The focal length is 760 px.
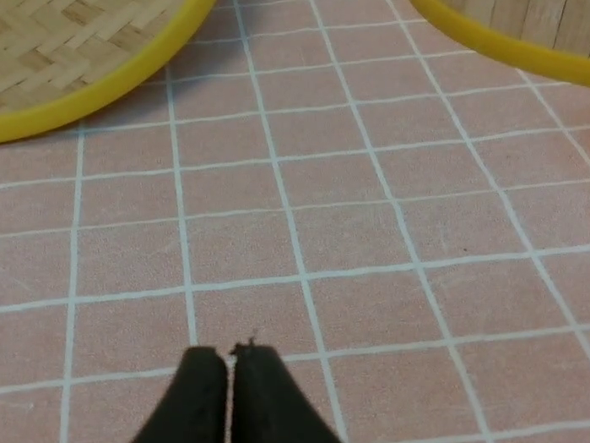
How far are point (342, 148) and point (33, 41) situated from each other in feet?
0.610

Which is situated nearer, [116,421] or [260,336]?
[116,421]

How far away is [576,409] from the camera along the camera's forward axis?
0.895ft

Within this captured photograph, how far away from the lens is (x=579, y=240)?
333 millimetres

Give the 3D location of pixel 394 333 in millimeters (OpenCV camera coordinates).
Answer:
(37, 42, 294)

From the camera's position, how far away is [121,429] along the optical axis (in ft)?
0.847

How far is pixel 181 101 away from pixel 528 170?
176 mm

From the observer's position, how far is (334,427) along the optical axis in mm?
264

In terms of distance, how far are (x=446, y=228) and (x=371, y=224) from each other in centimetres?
3.2

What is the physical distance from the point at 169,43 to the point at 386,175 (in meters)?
0.126

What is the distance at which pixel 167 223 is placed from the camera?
1.093 feet

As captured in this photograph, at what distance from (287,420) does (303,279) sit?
22.1 centimetres

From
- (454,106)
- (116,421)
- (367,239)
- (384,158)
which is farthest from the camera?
(454,106)

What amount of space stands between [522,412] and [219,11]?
0.308m

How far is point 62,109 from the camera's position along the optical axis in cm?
36.5

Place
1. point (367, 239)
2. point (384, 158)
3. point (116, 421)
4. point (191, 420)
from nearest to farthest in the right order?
1. point (191, 420)
2. point (116, 421)
3. point (367, 239)
4. point (384, 158)

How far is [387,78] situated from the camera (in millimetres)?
421

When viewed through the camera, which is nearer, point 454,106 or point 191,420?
point 191,420

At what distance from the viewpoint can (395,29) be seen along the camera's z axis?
460 mm

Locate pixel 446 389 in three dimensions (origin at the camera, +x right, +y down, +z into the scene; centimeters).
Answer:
(5.3, 5.9, 27.6)

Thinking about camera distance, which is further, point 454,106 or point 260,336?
point 454,106

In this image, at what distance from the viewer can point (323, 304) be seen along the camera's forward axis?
0.994 feet

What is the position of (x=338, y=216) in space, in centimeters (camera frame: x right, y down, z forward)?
(1.9, -0.2, 33.9)
